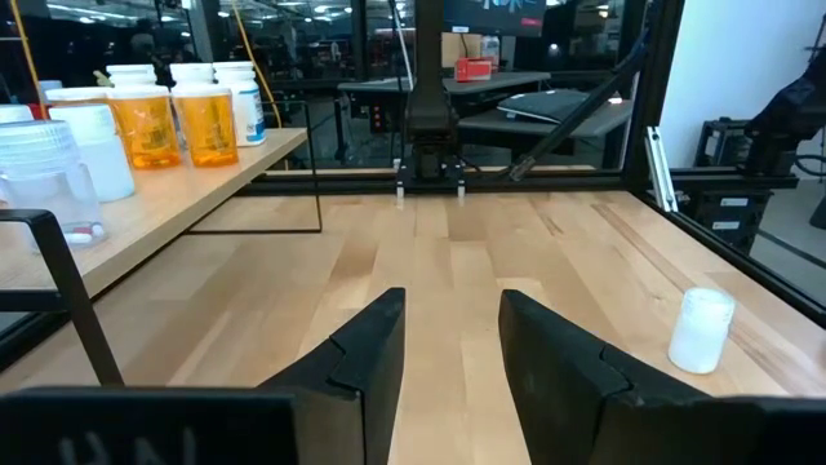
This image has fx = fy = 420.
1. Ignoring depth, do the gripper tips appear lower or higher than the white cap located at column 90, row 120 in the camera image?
lower
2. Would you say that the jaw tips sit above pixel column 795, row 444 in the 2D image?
yes
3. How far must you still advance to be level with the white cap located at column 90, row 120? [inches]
7.0 inches
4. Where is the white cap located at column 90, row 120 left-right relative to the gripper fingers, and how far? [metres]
0.221 metres to the left
